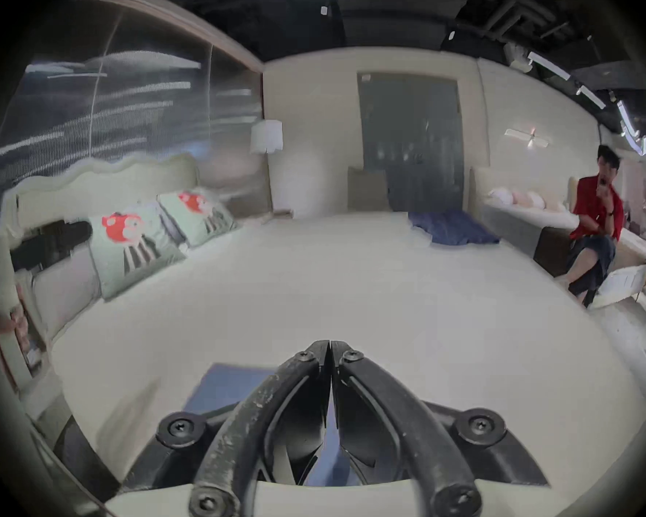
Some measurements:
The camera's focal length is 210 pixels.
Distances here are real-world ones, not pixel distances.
| the spot at [303, 378] distance from the spot at [164, 219] | 48 in. |
| camera range to the spot at [372, 79] | 81 in. |
| Distance (the spot at [372, 79], the spot at [399, 286]) | 118 in. |
| the spot at [369, 223] rearward offset from the spot at [230, 316] | 25 in. |
| deeper of the spot at [303, 378] and the spot at [424, 181] | The spot at [424, 181]. |
| viewer distance to the spot at [399, 286] | 18 in. |
